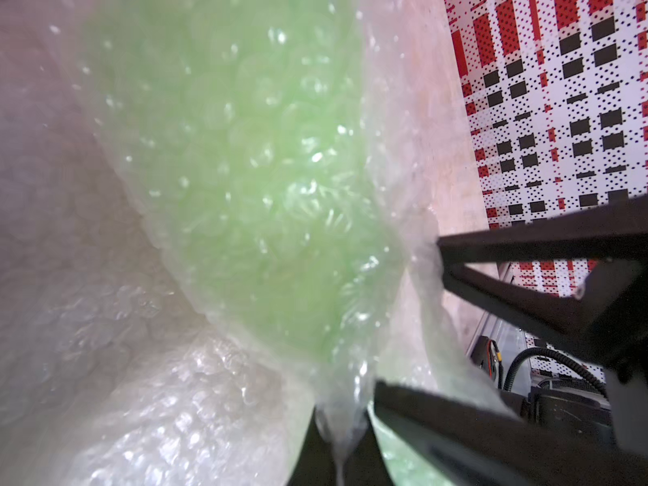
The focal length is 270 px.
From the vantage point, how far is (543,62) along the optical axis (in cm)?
39.3

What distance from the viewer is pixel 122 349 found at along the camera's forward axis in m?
0.114

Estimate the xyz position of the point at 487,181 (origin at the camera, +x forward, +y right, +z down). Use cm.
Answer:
(50.7, 31.4, -11.0)

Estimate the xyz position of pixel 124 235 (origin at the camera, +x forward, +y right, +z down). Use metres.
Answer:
(0.116, -0.081, -0.003)

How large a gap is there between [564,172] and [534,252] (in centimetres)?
48.2

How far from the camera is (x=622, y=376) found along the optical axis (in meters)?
0.094

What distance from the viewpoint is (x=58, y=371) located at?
3.98 inches

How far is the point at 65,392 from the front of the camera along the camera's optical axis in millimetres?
102

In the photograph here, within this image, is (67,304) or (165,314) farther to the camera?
(165,314)

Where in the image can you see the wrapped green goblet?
[248,168]

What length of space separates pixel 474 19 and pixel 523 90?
0.136 meters

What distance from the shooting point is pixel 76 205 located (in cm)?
10.4

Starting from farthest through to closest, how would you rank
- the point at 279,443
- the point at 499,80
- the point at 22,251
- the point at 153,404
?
1. the point at 499,80
2. the point at 279,443
3. the point at 153,404
4. the point at 22,251

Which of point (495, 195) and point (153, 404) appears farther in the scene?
point (495, 195)

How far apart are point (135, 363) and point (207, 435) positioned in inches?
1.92

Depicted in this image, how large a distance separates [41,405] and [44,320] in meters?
0.027

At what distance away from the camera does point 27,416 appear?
0.316 feet

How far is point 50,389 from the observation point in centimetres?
10.0
